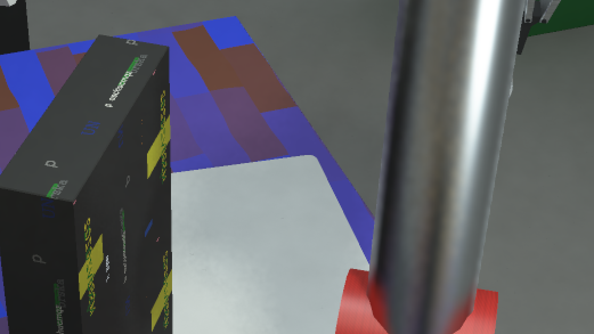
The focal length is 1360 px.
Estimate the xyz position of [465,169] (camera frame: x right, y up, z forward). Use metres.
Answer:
(0.098, -0.001, 0.793)

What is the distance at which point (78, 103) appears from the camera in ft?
2.96

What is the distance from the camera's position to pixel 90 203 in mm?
853

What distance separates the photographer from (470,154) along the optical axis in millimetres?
789

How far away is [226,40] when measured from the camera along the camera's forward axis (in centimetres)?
153.3

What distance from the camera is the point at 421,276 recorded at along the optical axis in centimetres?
83.4

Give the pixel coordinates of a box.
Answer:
(91,245)

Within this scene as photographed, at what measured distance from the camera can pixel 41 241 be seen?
845 mm

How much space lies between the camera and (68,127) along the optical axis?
880 millimetres

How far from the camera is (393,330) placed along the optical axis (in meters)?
0.86
